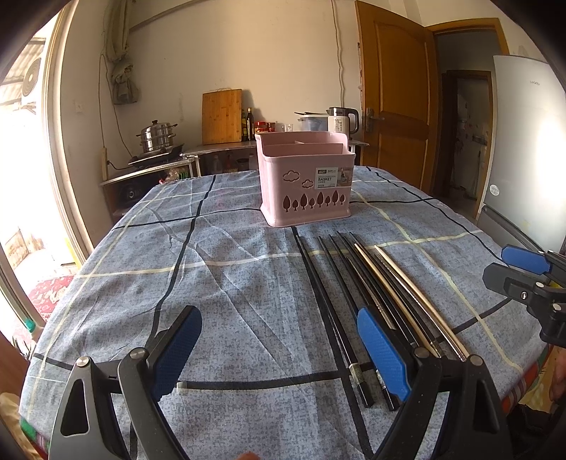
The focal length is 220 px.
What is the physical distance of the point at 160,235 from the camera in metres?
0.328

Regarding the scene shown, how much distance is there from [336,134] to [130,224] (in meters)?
0.445

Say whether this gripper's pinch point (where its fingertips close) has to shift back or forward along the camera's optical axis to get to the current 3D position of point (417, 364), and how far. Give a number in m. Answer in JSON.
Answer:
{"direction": "back", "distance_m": 0.070}

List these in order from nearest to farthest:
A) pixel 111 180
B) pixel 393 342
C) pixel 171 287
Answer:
pixel 393 342 → pixel 171 287 → pixel 111 180

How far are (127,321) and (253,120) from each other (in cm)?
168.9

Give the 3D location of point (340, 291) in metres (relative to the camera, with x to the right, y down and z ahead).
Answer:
(0.063, 0.045, 0.218)

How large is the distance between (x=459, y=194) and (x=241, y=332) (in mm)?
3876

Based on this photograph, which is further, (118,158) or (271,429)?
(118,158)

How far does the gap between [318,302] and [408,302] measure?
96 mm

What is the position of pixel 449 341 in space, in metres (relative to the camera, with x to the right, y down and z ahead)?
(0.158, 0.087, 0.144)

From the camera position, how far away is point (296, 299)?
20.9cm

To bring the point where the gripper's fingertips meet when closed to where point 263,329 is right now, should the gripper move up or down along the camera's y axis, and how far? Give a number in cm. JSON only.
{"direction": "down", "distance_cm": 3.7}

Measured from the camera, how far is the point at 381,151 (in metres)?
1.395

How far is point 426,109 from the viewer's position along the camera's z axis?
120.3 cm

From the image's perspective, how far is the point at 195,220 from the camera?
0.362 m

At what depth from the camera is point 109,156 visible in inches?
43.84

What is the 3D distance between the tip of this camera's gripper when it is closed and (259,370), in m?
0.063

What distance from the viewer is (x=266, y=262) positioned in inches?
10.17

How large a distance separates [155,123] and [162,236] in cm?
132.9

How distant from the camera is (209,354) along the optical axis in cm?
15.7

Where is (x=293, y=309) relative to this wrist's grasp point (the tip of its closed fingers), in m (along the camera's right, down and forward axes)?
(0.012, 0.023, 0.068)

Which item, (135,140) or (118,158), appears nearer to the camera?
(118,158)

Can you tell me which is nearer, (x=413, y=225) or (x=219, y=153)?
(x=413, y=225)

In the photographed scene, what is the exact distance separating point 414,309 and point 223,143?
1.651 metres

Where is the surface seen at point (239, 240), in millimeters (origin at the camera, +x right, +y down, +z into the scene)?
(-59, -10, 305)

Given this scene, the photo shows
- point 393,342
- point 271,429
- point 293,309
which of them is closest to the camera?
point 393,342

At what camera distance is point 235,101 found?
1339 mm
